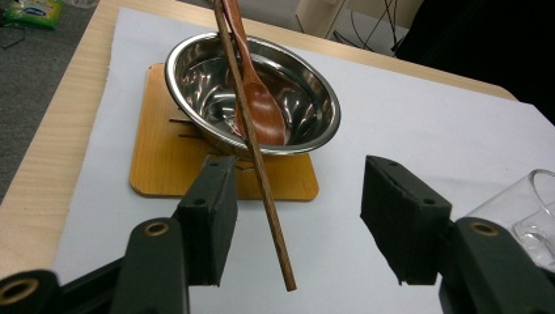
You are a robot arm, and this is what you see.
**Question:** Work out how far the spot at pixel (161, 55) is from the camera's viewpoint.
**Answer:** Roughly 10.9 inches from the viewpoint.

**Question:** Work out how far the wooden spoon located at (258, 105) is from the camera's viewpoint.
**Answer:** Roughly 9.2 inches from the viewpoint.

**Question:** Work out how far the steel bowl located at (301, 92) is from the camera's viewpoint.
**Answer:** Roughly 10.2 inches from the viewpoint.

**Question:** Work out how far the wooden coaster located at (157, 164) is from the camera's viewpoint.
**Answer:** Roughly 7.9 inches from the viewpoint.

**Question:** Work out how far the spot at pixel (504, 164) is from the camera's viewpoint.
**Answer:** Roughly 14.8 inches from the viewpoint.

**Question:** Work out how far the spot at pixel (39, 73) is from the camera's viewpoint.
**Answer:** Roughly 40.2 inches from the viewpoint.

